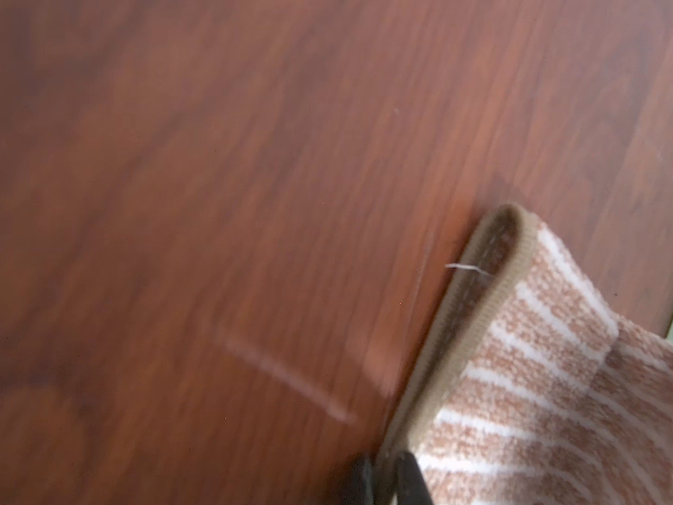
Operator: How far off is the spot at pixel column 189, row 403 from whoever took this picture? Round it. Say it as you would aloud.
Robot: seven centimetres
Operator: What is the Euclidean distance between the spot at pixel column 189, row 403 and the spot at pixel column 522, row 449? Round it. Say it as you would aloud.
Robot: eleven centimetres
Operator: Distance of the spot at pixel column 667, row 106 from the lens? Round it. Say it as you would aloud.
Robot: sixteen centimetres
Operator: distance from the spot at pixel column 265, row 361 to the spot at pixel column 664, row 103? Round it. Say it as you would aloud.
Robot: twenty-one centimetres
